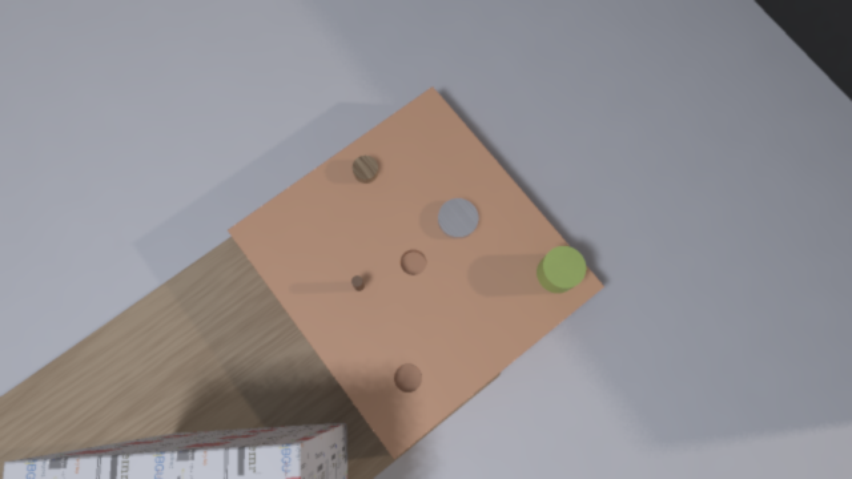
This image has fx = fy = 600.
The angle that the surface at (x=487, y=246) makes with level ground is 0 degrees.
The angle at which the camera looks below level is 76 degrees.
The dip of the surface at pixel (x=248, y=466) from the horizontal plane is 0 degrees.
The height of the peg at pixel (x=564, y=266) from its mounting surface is 1 inch.
